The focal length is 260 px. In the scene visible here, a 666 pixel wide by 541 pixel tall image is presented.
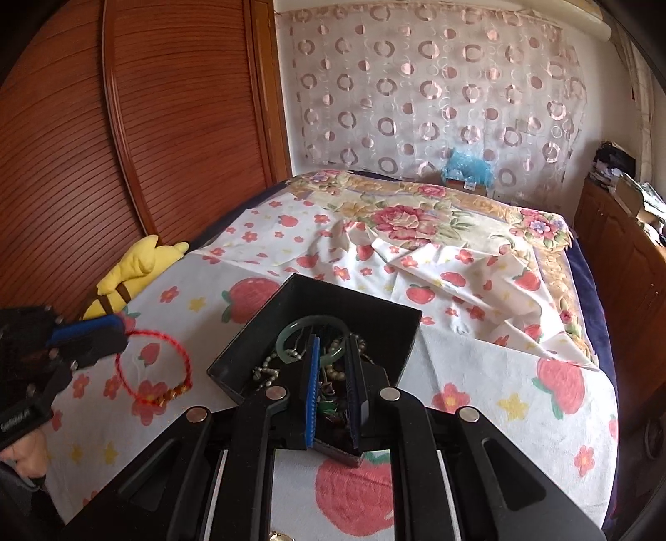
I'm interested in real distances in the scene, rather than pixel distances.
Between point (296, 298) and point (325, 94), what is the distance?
2.026 meters

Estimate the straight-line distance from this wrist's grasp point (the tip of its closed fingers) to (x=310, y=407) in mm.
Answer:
54

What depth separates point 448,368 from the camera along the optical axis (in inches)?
8.40

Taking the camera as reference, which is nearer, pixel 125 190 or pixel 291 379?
pixel 291 379

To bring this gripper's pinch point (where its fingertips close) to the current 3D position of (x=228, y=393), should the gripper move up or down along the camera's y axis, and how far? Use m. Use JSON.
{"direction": "down", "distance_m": 0.054}

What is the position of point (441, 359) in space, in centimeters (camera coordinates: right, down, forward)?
(10.5, 7.6, 22.2)

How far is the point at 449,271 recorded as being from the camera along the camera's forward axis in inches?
28.18

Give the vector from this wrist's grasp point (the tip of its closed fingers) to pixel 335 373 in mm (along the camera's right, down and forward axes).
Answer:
(2, 40, 74)

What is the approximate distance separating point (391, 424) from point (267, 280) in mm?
283

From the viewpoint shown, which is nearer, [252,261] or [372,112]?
[252,261]

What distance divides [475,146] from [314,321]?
1.878 metres

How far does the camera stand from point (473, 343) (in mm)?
229

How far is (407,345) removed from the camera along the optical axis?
0.606 ft

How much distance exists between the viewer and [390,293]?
0.672 m

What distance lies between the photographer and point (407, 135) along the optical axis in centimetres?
161.9

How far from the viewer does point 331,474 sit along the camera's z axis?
15.5 centimetres

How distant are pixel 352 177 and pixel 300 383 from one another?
1.329 meters

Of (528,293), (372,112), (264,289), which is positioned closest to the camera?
(264,289)

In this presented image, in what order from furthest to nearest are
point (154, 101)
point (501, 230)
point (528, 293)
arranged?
point (501, 230)
point (154, 101)
point (528, 293)

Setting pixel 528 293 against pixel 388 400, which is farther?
pixel 528 293

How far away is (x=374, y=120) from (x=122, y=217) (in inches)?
68.80

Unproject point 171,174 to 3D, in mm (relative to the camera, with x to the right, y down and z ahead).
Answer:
(-580, -381, 738)

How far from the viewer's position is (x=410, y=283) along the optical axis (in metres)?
0.689

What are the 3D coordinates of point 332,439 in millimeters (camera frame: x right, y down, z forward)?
(1, 114, 160)

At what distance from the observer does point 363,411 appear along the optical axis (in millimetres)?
75

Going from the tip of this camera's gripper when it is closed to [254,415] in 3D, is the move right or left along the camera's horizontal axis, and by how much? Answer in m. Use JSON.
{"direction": "left", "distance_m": 0.024}

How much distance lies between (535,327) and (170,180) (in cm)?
116.7
